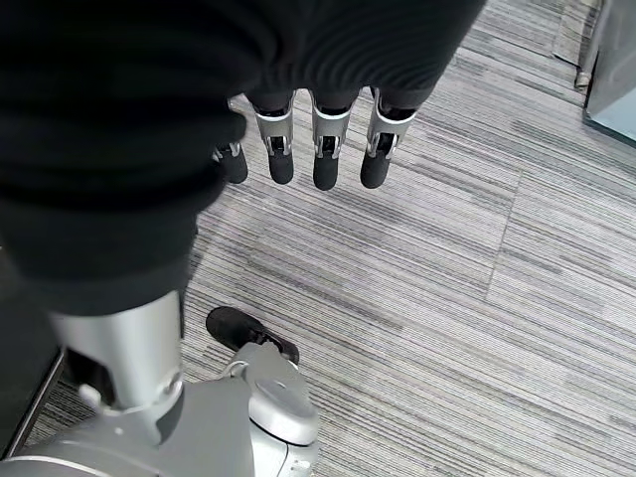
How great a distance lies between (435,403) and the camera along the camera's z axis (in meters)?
0.545

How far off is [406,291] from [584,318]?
1.093ft

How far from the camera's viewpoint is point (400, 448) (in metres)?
0.529

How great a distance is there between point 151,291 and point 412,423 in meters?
0.591

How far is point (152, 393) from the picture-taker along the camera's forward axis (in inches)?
3.15

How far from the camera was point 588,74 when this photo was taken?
2.223 ft

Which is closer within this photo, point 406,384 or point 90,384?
point 90,384

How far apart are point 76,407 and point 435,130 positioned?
2.774ft

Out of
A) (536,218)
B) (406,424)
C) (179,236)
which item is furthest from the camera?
(536,218)

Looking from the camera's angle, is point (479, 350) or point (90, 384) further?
point (479, 350)

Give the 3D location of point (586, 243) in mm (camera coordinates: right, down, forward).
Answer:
(551, -18, 608)

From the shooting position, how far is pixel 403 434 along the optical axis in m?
0.534

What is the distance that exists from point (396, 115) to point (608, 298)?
731 millimetres

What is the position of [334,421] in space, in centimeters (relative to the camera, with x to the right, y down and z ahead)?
(5.3, 28.6, 53.4)

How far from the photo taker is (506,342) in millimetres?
568

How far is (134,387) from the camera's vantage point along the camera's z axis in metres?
0.076

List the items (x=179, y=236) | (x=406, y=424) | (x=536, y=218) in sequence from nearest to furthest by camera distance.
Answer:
1. (x=179, y=236)
2. (x=406, y=424)
3. (x=536, y=218)

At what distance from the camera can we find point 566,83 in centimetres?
67.7

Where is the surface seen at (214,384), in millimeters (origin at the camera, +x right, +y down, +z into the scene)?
(-73, 107, 258)

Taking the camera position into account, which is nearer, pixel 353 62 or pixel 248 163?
pixel 353 62

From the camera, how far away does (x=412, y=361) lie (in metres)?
0.557

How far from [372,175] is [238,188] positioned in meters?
0.486

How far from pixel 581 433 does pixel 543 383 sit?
107 mm
